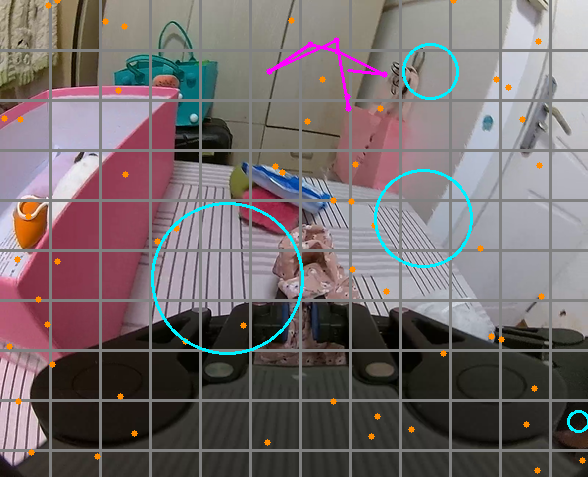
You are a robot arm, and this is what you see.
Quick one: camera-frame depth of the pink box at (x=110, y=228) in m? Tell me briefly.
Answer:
Approximately 0.132 m.
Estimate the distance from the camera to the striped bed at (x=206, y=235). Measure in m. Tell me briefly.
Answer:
That's 0.250 m.
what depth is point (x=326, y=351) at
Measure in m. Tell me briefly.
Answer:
The depth is 0.123 m.
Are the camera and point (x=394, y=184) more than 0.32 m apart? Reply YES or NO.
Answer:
YES.
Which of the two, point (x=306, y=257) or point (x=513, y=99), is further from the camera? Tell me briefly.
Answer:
The more distant is point (x=513, y=99).
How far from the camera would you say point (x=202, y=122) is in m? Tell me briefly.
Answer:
Around 0.836 m.
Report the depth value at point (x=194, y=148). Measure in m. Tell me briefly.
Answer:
0.790 m, roughly.
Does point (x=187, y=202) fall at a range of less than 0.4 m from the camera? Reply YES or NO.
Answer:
YES.
